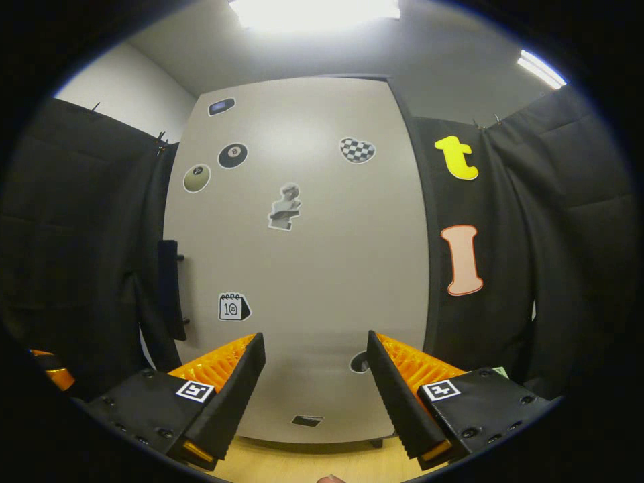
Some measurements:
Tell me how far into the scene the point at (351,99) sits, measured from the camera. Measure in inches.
10.2 inches.
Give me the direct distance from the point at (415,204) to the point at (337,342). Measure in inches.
8.6 inches.
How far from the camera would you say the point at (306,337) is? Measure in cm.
23.1 centimeters.
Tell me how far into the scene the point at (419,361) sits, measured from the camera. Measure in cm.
9.5 centimeters.
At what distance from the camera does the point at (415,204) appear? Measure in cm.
25.7 centimeters.
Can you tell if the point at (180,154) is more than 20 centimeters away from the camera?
Yes.
